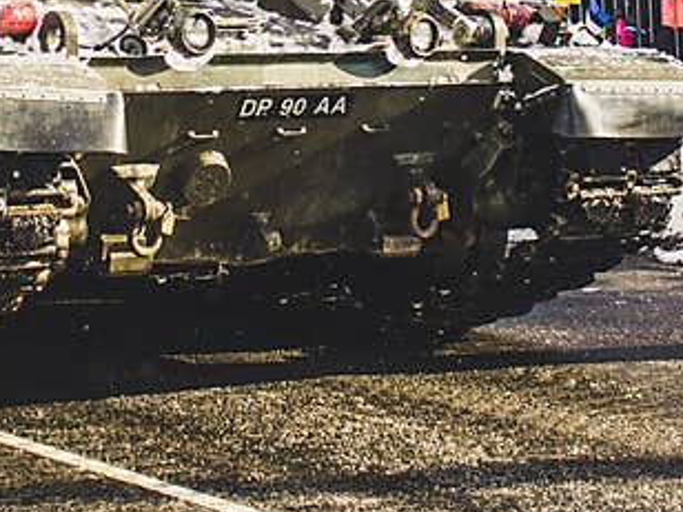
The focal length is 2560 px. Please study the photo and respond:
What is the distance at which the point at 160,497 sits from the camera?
24.7 feet

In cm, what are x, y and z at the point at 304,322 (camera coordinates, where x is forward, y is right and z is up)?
(1101, -16, -28)

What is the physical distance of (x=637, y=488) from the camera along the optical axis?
7.72 m

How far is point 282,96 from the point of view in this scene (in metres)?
9.24

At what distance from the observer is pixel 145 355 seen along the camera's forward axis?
10149 millimetres

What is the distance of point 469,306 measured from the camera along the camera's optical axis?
34.8 feet

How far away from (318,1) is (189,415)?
202cm

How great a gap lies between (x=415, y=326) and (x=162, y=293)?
3.68ft

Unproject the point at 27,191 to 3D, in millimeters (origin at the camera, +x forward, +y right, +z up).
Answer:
(8527, -1047, 214)

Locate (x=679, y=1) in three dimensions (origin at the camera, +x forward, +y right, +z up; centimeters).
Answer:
(1678, 220, 166)

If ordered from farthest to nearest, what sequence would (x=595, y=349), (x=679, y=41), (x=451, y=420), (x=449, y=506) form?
(x=679, y=41) > (x=595, y=349) > (x=451, y=420) > (x=449, y=506)

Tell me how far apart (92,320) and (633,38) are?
23.3ft

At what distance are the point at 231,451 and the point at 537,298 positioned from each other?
2.87m

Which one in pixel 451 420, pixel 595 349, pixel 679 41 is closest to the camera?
pixel 451 420

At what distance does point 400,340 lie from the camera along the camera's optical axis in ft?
35.3

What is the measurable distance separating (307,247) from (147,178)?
37.3 inches

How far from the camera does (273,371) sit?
987 centimetres

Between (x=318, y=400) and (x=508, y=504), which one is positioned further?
(x=318, y=400)

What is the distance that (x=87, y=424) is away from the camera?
28.6ft

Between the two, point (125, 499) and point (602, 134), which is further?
point (602, 134)

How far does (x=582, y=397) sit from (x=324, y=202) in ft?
4.15

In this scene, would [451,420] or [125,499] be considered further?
[451,420]

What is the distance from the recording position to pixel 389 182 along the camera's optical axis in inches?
390
